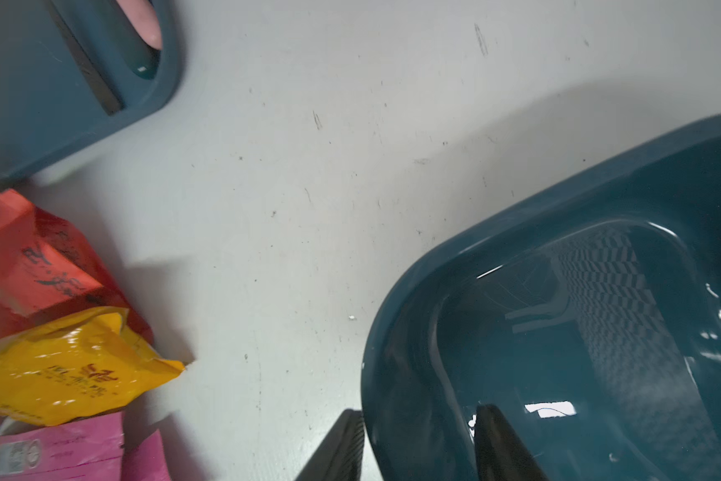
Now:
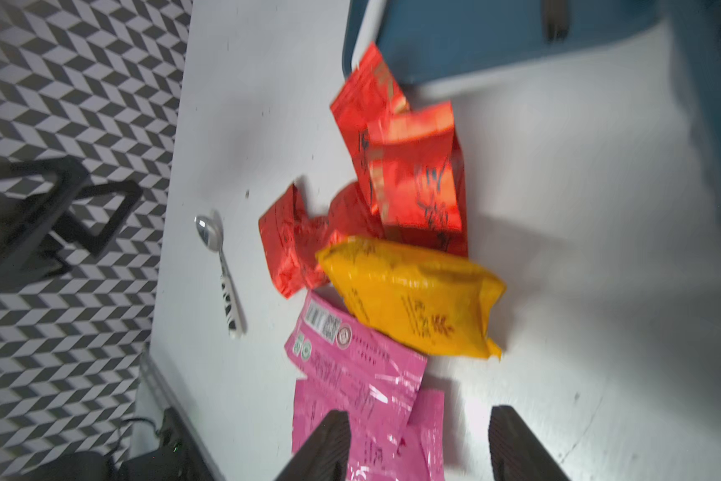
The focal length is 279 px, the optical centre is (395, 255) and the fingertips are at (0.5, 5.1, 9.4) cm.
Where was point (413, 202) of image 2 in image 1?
[35, 284]
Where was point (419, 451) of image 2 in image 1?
out of view
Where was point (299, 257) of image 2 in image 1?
out of view
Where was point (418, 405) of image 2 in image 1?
[137, 458]
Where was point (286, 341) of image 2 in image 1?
out of view
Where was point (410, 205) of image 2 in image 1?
[35, 287]
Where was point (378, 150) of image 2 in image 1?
out of view
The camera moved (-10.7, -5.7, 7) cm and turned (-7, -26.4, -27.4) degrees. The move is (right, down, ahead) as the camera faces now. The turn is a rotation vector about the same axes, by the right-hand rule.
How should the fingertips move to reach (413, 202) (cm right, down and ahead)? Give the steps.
Match in image 1: (35, 284)
Lens distortion: small
Without the rotation = (35, 284) rotated by (7, 26.4, 27.4) degrees = (277, 153)
Disparity in x = 277 - 413 = -136 px
Pixels from centre = 277 - 395 = -118 px
Depth = (focal length * move right - pixels from centre * move ahead) / disparity = (279 * (-10.7) - (-118) * 7) / (-136) = (-2985.3 - (-826)) / (-136) = -2159.3 / (-136) = 15.9 cm
Right of the camera ≈ 1.0 cm
Down from the camera ≈ -2.8 cm
From the fingertips = (right, down, depth) - fingertips = (1.0, -2.8, 15.9) - (0.5, 5.1, 9.4) = (0.5, -7.9, 6.5) cm
Is that point where the fingertips would close? no
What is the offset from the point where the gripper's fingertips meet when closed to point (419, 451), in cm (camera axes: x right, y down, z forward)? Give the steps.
Match in image 1: out of view, so can't triangulate
Depth ≈ 16.8 cm
Right of the camera ≈ 1.4 cm
Down from the camera ≈ 11.0 cm
From the fingertips = (right, down, depth) - fingertips = (1.4, 11.0, 16.8) - (0.5, 5.1, 9.4) = (0.9, 5.9, 7.4) cm
Is that point where the fingertips would close? no
